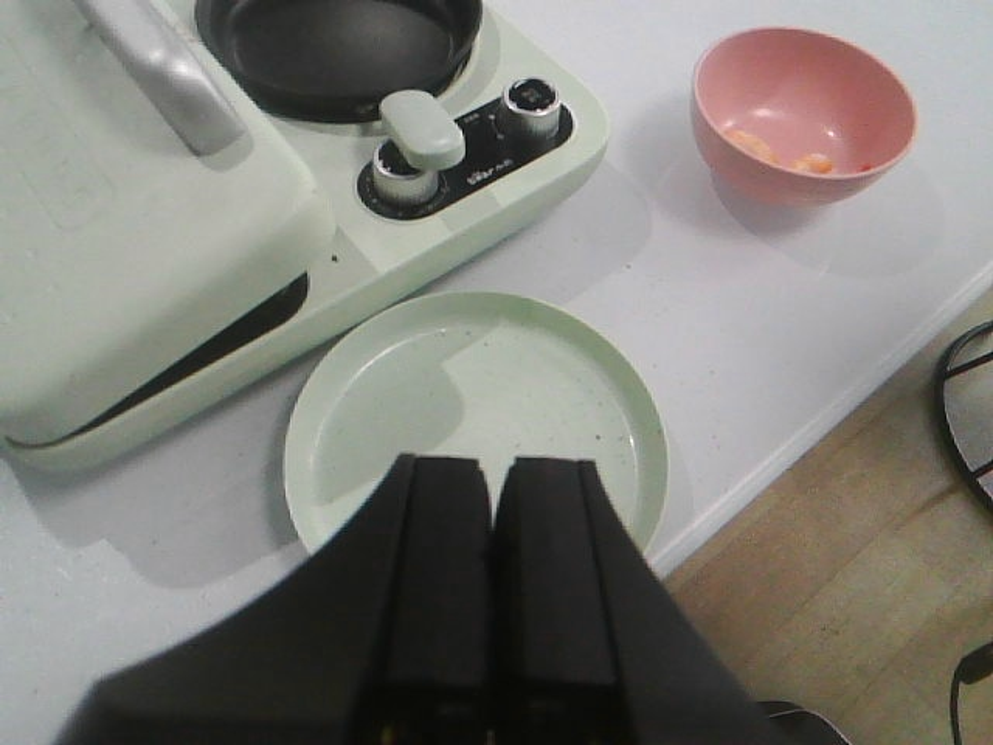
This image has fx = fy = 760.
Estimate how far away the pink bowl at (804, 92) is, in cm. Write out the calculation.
Real size ≈ 13.6 cm
Opposite edges: (692, 116), (914, 116)
Apparent size = 914 − 692 = 222 px
Depth = focal length × real size / apparent size = 760 × 13.6 / 222 = 46.6 cm
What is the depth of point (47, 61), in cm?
34.2
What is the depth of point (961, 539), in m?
1.191
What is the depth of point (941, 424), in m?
1.290
